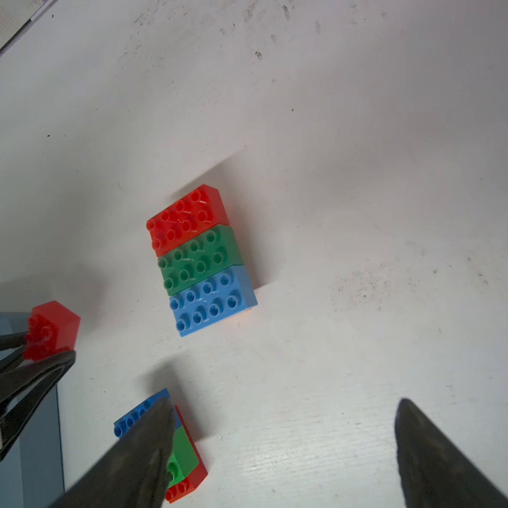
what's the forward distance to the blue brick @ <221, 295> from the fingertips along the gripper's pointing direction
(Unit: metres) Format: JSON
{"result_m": 0.114}
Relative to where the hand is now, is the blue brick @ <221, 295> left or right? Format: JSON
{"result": "left"}
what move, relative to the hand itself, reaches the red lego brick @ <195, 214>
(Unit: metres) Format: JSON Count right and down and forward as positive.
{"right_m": -0.066, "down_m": -0.013, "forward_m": 0.150}
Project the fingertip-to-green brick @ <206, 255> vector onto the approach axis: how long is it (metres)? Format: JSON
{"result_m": 0.131}
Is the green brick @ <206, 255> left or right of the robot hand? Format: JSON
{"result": "left"}
